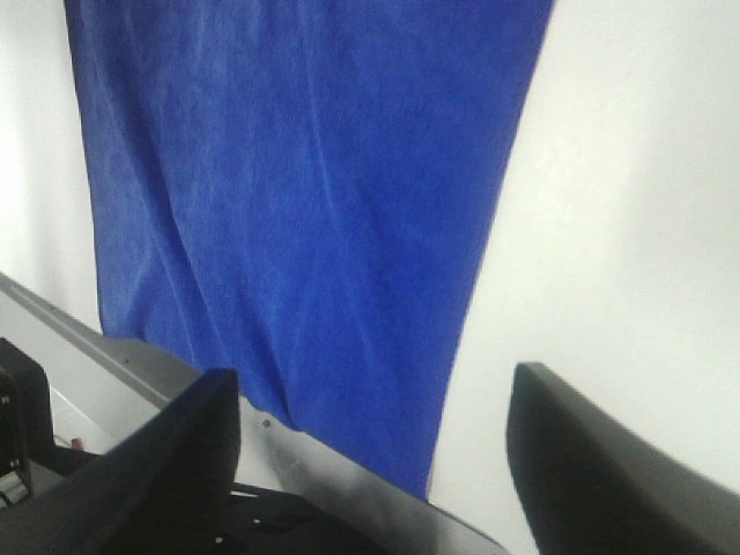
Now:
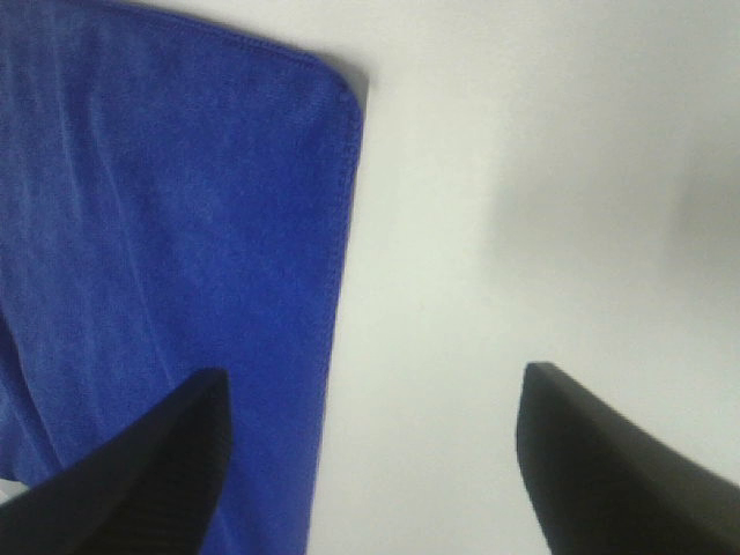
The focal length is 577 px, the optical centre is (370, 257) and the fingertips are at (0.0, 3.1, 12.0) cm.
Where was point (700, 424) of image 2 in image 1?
out of view
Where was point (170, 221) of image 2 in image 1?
[354, 23]
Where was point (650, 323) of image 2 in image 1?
out of view
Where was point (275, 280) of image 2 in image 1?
[462, 71]
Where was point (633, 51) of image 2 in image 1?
out of view
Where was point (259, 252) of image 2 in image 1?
[448, 42]
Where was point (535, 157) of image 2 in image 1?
out of view
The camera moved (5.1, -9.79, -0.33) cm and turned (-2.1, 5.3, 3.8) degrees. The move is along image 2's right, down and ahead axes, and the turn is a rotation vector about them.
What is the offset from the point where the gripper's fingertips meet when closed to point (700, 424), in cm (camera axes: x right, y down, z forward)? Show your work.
Same point in image 1: out of view, so can't triangulate
Estimated depth ≈ 18.5 cm
Right of the camera ≈ 10.4 cm
Down from the camera ≈ 5.3 cm
From the fingertips = (right, down, depth) - fingertips = (10.4, 5.3, 18.5) - (0.0, 3.1, 12.0) = (10.4, 2.2, 6.5) cm
Between the fingers? no
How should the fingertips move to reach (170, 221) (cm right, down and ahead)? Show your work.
Same point in image 1: (354, 23)
Lens distortion: small
Without the rotation = (354, 23) rotated by (2.1, -5.3, -3.8) degrees = (283, -1)
Parallax in y = -1 - 221 = -222 px
Pixels from centre = -1 - 257 = -258 px
Depth = (focal length * move down - pixels from centre * move ahead) / parallax = (577 * (-9.79) - (-258) * (-0.33)) / (-222) = (-5648.83 - 85.14) / (-222) = -5733.97 / (-222) = 25.8 cm
Right of the camera = (x - centre x) * depth / focal length = (170 - 370) * 25.8 / 577 = -8.9 cm
Down from the camera = (y - centre y) * depth / focal length = (221 - 257) * 25.8 / 577 = -1.6 cm
From the fingertips = (right, down, depth) - fingertips = (-8.9, -1.6, 25.8) - (0.0, 3.1, 12.0) = (-8.9, -4.7, 13.8) cm
Between the fingers? no
